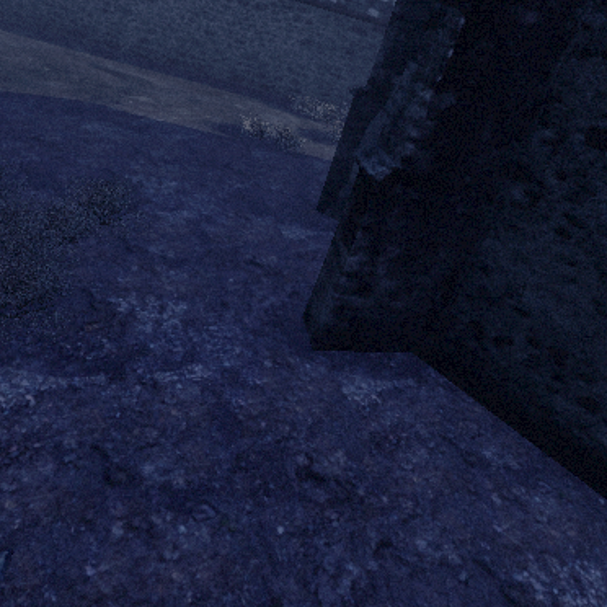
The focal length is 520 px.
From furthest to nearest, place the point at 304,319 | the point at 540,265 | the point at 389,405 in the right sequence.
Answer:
the point at 304,319
the point at 389,405
the point at 540,265

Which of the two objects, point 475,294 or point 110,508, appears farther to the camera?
point 475,294

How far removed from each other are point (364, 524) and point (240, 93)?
12.7 m

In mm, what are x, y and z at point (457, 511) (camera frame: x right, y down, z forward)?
(1375, 1799, 4923)

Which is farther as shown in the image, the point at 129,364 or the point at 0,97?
the point at 0,97

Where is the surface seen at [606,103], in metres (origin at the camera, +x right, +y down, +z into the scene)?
(2.66, -1.77, 4.35)

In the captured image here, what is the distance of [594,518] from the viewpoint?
17.3 feet

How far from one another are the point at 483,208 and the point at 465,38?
1.80 meters

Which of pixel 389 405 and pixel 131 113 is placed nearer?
pixel 389 405

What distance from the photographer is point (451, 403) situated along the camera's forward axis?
6.04 m

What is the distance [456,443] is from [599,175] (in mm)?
2966

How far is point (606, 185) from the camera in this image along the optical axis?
180 inches

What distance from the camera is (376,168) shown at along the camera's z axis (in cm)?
497

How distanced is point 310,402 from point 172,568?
2.04 metres

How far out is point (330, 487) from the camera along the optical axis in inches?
188

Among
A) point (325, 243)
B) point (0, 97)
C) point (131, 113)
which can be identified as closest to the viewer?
point (325, 243)

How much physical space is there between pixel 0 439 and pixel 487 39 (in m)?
5.22

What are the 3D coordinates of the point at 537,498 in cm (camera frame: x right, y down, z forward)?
(225, 182, 528)

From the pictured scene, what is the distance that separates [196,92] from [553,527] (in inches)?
489

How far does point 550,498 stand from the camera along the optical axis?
17.5ft

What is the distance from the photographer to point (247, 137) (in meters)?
11.4

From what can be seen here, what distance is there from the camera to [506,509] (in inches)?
200

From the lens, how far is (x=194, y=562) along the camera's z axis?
13.1 feet
